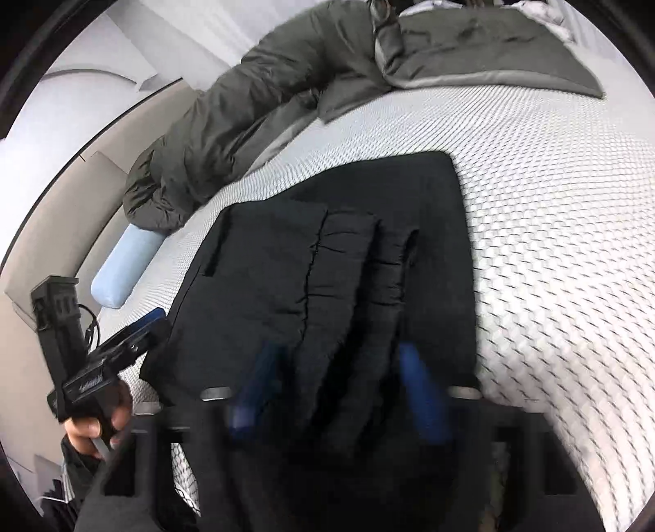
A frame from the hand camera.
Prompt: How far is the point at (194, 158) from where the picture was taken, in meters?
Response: 0.532 m

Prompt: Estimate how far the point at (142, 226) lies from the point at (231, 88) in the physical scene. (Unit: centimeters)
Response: 55.1 cm

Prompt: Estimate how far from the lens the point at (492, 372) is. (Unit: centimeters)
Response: 10.3 cm

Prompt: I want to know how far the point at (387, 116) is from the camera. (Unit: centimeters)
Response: 35.9 cm

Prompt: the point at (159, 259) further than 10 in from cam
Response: yes

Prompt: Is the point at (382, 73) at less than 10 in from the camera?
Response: no

